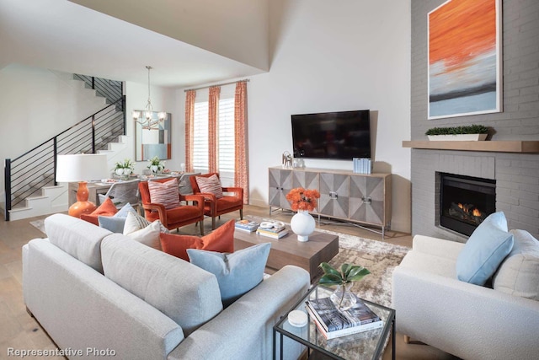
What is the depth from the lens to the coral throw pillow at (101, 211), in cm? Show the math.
Edges: (80, 218), (111, 198)
Real size across the line of sight ~ 31.6 cm
Apparent size = sqrt((111 - 80)**2 + (218 - 198)**2) = 37 px
Focal length ~ 290 px
Depth = focal length * real size / apparent size = 290 * 31.6 / 37 = 247.7 cm
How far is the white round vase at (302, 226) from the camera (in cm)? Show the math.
Edges: (302, 210), (302, 242)
Real size across the line of sight ~ 32.8 cm
Apparent size = 242 - 210 = 32 px
Depth = focal length * real size / apparent size = 290 * 32.8 / 32 = 297.2 cm
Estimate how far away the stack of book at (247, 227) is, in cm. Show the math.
Edges: (235, 223), (258, 227)
Real size across the line of sight ~ 27.6 cm
Apparent size = sqrt((258 - 235)**2 + (227 - 223)**2) = 23 px
Depth = focal length * real size / apparent size = 290 * 27.6 / 23 = 348.0 cm
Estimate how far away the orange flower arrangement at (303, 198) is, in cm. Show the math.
Edges: (285, 197), (320, 197)
Real size across the line of sight ~ 35.7 cm
Apparent size = 320 - 285 = 35 px
Depth = focal length * real size / apparent size = 290 * 35.7 / 35 = 295.8 cm
